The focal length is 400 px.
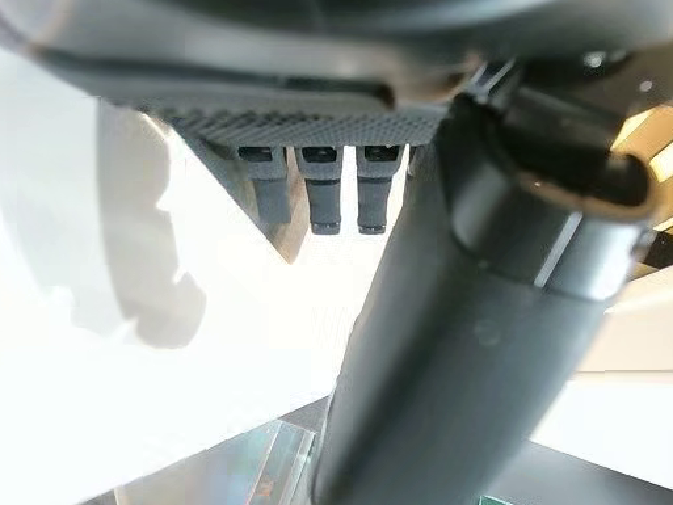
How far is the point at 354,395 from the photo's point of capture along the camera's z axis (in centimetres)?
7.3

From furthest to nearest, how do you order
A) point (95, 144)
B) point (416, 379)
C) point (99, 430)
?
point (99, 430) → point (95, 144) → point (416, 379)

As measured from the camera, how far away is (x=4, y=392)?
0.09 m

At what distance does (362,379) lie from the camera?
7.1cm

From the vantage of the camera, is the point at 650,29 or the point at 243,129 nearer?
the point at 650,29

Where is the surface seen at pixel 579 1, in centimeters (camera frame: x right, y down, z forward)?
(2.6, -2.7, 4.1)

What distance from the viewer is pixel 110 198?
0.330 feet

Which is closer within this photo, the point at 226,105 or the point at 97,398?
the point at 226,105

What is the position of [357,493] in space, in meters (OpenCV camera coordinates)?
(0.004, 0.050, 0.081)

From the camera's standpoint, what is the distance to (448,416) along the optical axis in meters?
0.07

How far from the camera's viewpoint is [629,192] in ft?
0.16

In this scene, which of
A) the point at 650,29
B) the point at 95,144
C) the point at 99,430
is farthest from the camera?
the point at 99,430

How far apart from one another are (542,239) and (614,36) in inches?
0.98

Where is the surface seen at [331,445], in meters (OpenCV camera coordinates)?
(-0.001, 0.040, 0.081)

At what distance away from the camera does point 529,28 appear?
0.04m

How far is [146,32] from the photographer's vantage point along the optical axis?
0.05m

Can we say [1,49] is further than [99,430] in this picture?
No

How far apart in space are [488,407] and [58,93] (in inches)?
3.80

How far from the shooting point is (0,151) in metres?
0.07

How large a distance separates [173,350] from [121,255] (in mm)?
50

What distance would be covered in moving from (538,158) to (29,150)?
8.8 cm
